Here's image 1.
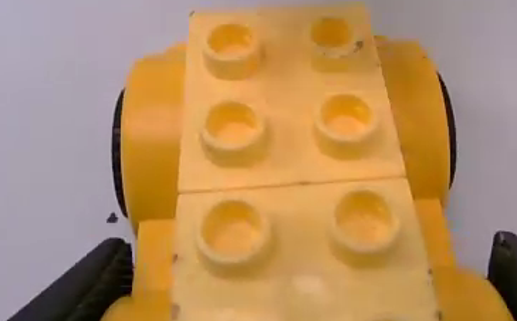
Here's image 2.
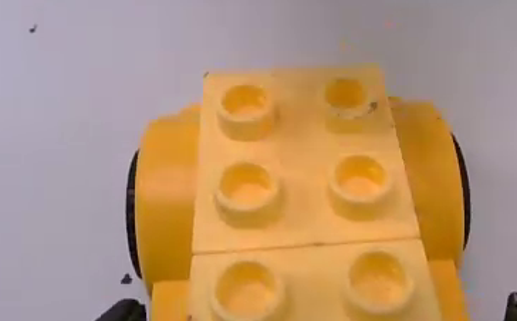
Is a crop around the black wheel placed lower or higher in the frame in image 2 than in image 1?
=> lower
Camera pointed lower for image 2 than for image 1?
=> no
